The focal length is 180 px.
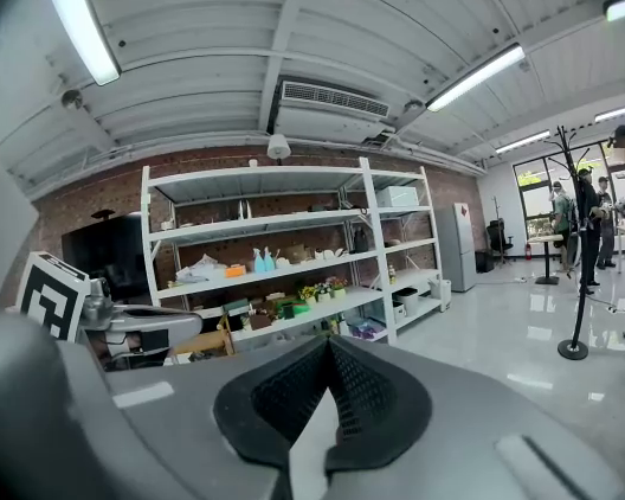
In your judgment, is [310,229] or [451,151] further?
[451,151]

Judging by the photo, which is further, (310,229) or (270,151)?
(310,229)

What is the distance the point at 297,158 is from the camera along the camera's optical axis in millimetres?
2129

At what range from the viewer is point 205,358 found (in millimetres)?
1209

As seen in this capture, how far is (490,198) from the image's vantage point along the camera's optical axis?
3.40 meters

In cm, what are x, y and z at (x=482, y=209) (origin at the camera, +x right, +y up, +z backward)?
(470.9, 121.2, -367.4)

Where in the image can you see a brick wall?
(84, 192)

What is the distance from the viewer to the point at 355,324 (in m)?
1.73

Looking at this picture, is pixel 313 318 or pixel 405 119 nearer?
pixel 313 318

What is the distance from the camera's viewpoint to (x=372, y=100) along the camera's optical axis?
1553 mm

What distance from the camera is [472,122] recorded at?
6.433ft

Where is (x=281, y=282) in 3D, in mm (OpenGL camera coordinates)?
(-352, -361, -1960)

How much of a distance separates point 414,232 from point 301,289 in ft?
7.03

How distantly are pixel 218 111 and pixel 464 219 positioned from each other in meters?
3.78

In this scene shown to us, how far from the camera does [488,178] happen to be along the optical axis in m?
3.36

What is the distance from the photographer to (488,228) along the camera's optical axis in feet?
11.22

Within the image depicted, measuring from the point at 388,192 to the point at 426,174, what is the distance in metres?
1.94

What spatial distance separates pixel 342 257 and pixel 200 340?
124.0cm
